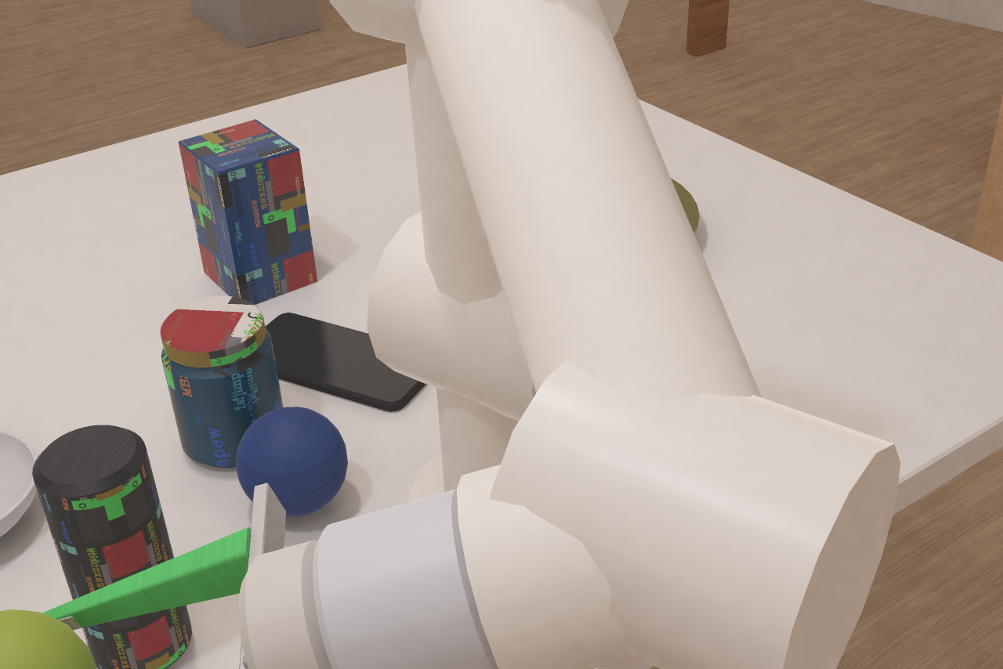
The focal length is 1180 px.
How much farther the phone at [337, 363] is than the jar at [218, 374] from the camera: 0.13 m.
Of the box at [250, 211] and the can at [110, 537], the more remote from the camera is the box.
The camera sees the spot at [163, 1] at a depth of 4.23 m.
